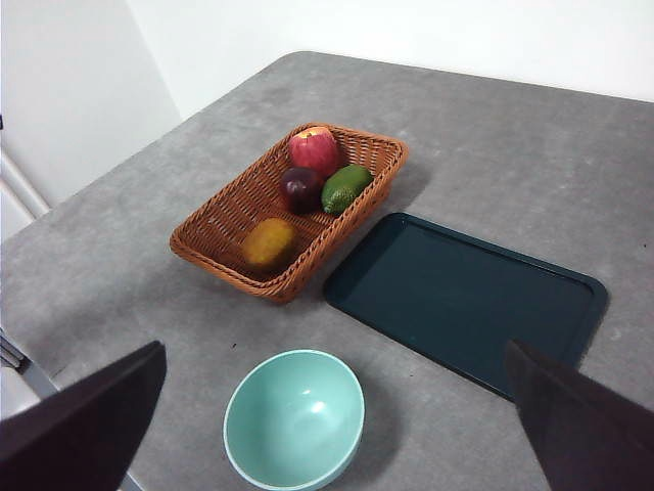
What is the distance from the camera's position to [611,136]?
633 millimetres

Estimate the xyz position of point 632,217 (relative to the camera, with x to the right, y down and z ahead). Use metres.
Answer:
(0.339, -0.031, 0.529)

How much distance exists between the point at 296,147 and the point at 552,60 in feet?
1.42

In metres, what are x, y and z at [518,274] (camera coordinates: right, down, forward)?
(0.198, 0.033, 0.499)

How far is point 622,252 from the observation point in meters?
0.50

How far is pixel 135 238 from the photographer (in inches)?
26.60

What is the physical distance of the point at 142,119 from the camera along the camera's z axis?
1.48 m

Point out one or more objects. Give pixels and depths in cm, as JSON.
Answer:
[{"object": "plate", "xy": [466, 297], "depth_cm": 49.2}, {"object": "wicker basket", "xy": [221, 220], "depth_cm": 61.1}, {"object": "mint-green bowl", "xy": [294, 417], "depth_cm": 43.3}, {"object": "red apple", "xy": [314, 150], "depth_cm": 62.0}, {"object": "green fruit", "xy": [345, 187], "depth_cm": 57.4}, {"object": "dark purple fruit", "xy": [300, 187], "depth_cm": 58.8}]

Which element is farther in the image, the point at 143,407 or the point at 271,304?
the point at 271,304

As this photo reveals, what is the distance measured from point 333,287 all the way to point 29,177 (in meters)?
1.23

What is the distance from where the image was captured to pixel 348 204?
22.64 inches

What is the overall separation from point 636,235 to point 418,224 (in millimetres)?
237

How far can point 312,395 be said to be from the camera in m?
0.44

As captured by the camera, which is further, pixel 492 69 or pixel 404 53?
pixel 404 53

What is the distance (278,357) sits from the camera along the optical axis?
0.43m

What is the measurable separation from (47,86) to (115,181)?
27.73 inches

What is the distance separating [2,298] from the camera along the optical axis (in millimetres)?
638

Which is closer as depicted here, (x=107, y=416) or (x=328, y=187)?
(x=107, y=416)
